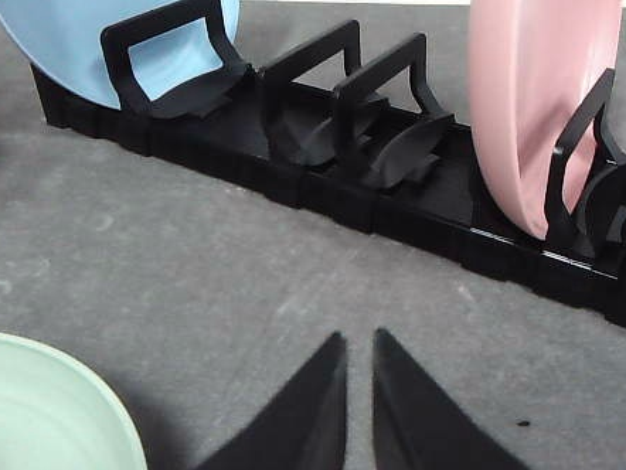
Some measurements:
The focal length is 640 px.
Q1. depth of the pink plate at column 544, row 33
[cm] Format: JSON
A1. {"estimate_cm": 34.2}

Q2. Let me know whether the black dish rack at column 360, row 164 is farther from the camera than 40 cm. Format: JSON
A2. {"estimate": false}

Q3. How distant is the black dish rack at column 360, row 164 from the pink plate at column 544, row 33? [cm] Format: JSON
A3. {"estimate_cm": 12.6}

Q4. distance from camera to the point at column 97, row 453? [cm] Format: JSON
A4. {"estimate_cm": 23.4}

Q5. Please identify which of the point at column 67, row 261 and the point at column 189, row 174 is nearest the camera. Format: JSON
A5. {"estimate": "point at column 67, row 261"}

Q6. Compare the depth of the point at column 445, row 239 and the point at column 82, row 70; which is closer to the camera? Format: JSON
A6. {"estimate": "point at column 445, row 239"}

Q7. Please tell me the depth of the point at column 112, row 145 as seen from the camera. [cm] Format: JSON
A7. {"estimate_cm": 43.6}

